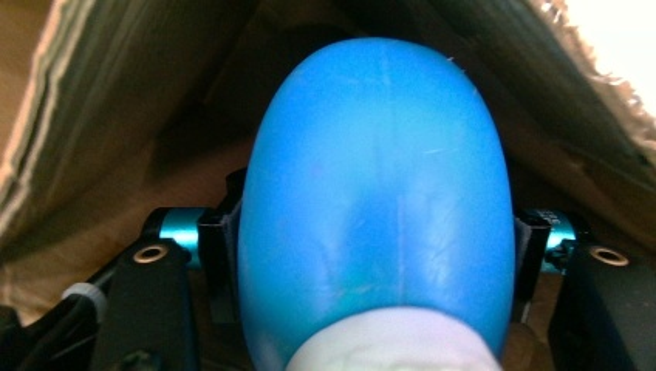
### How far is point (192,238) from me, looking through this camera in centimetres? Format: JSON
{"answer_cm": 8.0}

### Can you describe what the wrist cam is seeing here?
A smooth, rounded blue object with a pale section at the bottom of the frame sits between two black gripper fingers with teal metallic parts. Around it are brown cardboard walls, so it looks like the gripper is reaching into a box.

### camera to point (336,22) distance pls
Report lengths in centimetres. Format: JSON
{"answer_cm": 18.5}

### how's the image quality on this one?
It's a bit soft and grainy, with dark shadows in the background and a blown-out patch at the top right.

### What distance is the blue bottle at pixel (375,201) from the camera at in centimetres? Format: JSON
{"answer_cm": 6.1}

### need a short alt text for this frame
Blue rounded object between black gripper fingers

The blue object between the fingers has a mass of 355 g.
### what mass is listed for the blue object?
The blue object's mass is given as 355 g.

